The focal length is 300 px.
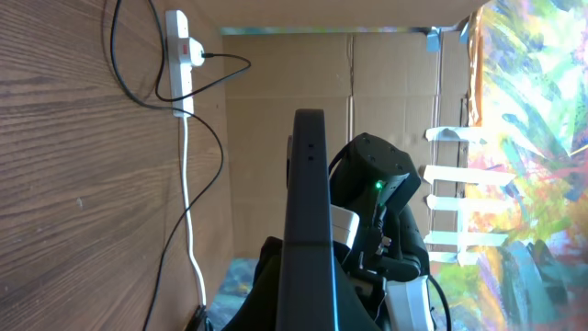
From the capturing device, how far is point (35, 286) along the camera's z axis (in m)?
0.279

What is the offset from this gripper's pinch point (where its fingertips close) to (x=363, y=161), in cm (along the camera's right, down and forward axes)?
(5.9, -3.8, 16.0)

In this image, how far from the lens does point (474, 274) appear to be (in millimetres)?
1158

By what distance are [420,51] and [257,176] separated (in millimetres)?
723

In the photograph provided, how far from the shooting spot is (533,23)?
102.6 centimetres

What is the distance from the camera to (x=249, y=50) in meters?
1.045

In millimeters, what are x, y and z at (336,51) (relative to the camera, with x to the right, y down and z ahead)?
(145, -396, 1035)

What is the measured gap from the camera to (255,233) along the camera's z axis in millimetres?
1130

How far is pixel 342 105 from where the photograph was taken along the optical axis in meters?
1.059

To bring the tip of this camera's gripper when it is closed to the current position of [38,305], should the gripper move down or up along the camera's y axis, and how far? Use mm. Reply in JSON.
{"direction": "down", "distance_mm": 100}

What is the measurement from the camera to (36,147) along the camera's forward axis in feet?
0.930

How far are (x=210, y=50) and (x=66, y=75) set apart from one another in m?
0.618

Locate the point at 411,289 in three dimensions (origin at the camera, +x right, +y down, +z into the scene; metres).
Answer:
(0.117, 0.124, 0.299)

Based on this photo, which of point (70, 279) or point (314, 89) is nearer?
point (70, 279)

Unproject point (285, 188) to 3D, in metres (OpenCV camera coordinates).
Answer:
(-0.035, 0.081, 1.103)

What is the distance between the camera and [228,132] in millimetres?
1083

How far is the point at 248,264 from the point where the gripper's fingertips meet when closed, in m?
1.135

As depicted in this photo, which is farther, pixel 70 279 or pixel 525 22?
pixel 525 22

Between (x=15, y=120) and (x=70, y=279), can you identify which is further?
(x=70, y=279)

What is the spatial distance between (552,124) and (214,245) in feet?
4.109

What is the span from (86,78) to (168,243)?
1.077 feet

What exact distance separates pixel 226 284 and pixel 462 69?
118.6 cm

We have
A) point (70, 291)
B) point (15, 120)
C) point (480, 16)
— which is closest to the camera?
point (15, 120)

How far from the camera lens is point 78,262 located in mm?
334

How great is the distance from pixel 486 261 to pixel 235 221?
0.984m

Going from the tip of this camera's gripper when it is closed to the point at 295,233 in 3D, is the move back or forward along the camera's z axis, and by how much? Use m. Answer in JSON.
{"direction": "back", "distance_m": 0.017}

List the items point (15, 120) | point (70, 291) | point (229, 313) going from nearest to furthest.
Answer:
point (15, 120) < point (70, 291) < point (229, 313)
